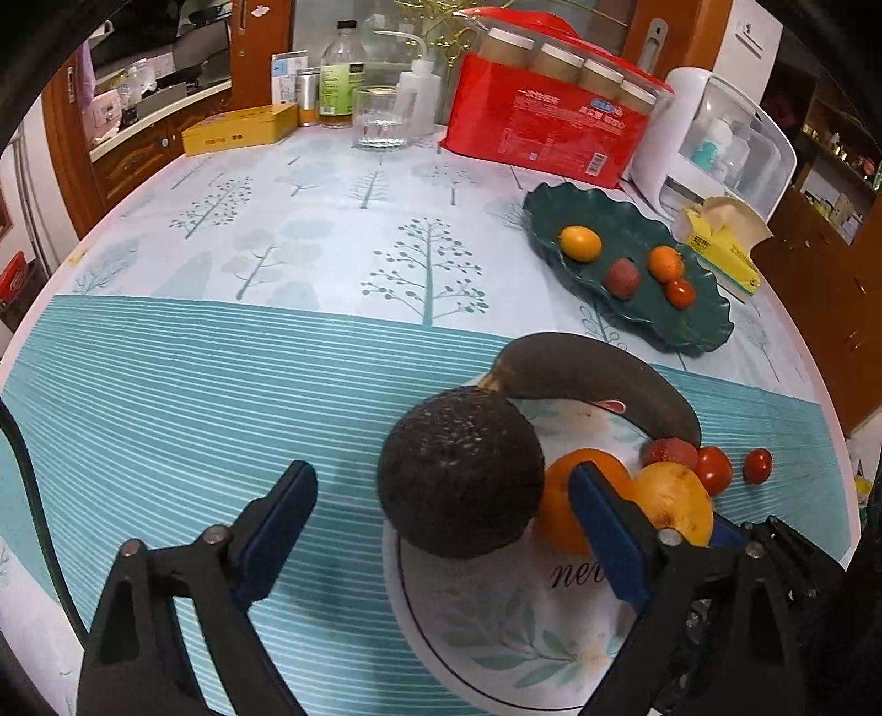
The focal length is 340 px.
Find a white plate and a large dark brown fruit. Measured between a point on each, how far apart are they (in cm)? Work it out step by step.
White plate: pixel (522, 627), depth ≈ 11.5 cm
Large dark brown fruit: pixel (461, 468), depth ≈ 9.7 cm
Offset across the image ≈ 8.9 cm
Depth offset = 11.5 - 9.7 = 1.8 cm
Straight-line distance = √(offset across the image² + depth offset²) = √(8.9² + 1.8²) = 9.1 cm
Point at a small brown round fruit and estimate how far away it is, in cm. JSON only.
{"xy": [623, 277], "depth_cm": 22.7}
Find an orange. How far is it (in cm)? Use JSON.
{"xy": [666, 267], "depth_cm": 25.6}
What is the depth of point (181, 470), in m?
0.127
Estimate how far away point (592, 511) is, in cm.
8.9
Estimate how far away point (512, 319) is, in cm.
21.7
